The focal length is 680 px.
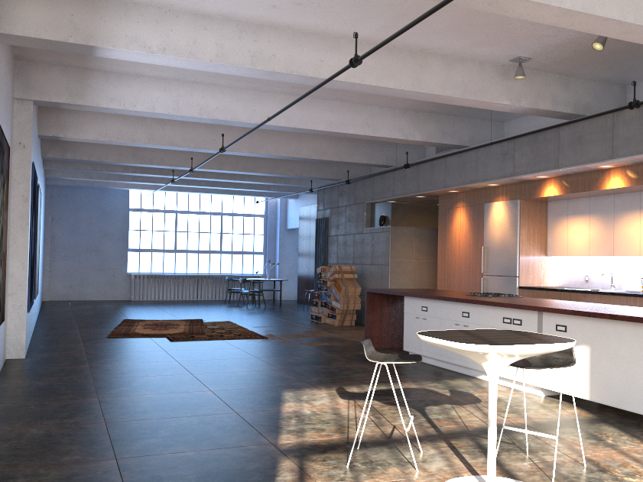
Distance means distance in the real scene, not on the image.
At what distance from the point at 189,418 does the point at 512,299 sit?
428 centimetres

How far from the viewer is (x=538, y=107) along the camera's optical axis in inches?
348

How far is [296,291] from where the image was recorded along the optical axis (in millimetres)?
24012

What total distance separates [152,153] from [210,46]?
863cm

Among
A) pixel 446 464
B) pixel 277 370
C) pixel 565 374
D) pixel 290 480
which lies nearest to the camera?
pixel 290 480

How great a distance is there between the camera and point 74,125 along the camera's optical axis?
1227cm

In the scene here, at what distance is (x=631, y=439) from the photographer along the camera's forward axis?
5.25 metres

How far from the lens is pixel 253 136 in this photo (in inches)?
528

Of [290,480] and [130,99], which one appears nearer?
[290,480]

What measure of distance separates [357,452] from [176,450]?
1.30 meters

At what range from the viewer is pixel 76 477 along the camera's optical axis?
14.2ft

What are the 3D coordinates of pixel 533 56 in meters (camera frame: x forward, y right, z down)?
(8.25, 2.62, -2.28)

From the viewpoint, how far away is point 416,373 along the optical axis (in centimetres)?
836

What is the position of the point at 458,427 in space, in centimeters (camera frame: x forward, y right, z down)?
(564, 116, 158)

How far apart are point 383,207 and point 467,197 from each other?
2.73 m

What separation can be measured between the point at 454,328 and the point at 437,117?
4473 millimetres

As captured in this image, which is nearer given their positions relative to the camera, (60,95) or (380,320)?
(60,95)

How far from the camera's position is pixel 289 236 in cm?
2396

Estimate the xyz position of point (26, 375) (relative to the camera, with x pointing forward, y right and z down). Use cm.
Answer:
(802, -338, 155)

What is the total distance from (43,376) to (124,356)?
1.71 metres

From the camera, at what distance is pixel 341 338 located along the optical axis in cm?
1213

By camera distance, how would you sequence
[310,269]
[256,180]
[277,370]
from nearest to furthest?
[277,370]
[256,180]
[310,269]

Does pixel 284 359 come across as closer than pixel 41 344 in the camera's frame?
Yes
